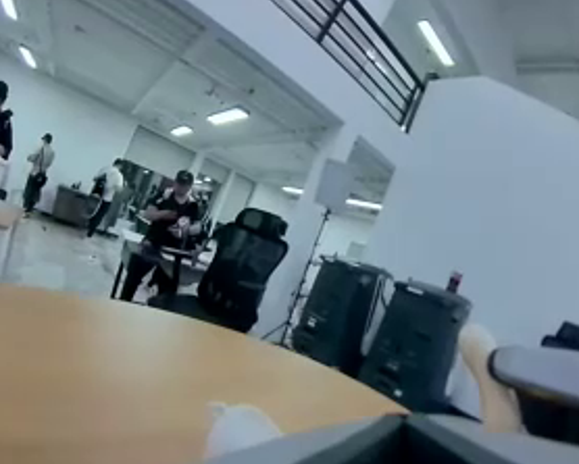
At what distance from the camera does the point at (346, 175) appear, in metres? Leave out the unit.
2.29
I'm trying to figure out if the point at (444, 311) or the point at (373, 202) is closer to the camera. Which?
point at (444, 311)
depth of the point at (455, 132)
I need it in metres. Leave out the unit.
2.70
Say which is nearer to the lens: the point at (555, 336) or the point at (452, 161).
point at (555, 336)
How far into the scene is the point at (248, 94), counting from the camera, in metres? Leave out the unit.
3.41
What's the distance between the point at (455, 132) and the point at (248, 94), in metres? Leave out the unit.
2.19
